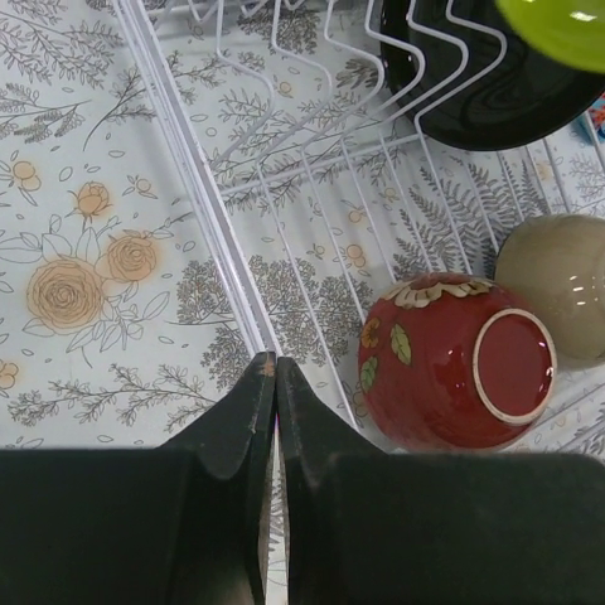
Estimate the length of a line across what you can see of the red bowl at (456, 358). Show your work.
True size ≈ 10.4 cm
Edges: (359, 361), (555, 361)
Size in the image = 555 - 359 = 196 px
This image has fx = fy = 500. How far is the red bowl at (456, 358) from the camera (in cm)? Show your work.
Distance = focal length * true size / size in the image = 500 * 10.4 / 196 = 26.5 cm
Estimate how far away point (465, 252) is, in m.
0.358
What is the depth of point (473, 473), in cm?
3.2
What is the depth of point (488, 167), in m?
0.373
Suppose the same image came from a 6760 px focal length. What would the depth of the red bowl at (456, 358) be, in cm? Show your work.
Distance = focal length * true size / size in the image = 6760 * 10.4 / 196 = 358.7 cm
